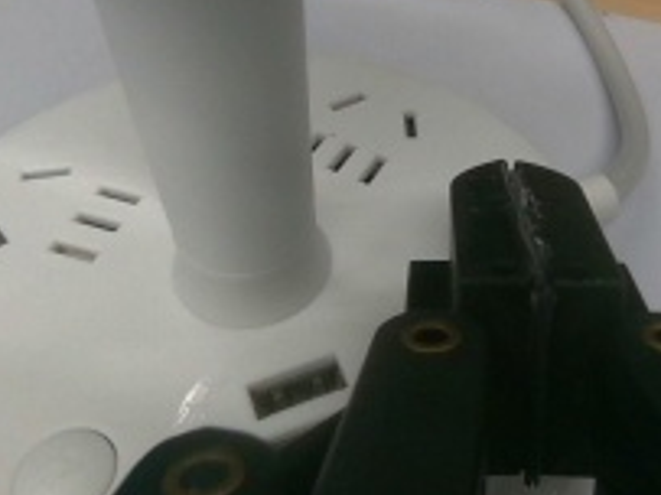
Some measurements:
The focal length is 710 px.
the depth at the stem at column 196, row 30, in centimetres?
7.3 cm
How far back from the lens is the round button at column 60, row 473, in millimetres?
97 mm
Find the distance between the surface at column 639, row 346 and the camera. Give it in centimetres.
6.5 cm
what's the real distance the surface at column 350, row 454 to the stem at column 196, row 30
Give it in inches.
1.7 in
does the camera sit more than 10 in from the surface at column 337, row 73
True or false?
False
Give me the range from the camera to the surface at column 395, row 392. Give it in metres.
0.062 m
